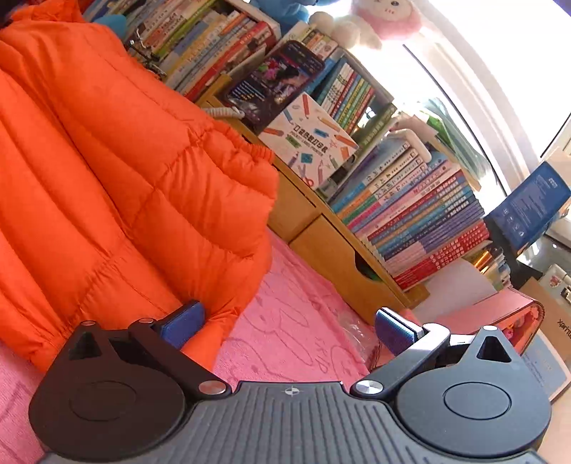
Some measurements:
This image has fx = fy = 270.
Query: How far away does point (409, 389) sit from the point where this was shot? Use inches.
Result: 2.1 inches
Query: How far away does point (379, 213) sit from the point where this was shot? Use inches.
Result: 16.1 inches
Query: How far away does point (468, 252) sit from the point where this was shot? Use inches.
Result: 16.8 inches
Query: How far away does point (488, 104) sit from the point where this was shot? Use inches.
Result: 17.7 inches
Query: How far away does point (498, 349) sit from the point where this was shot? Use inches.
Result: 2.6 inches
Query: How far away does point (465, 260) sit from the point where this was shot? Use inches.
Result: 16.3 inches
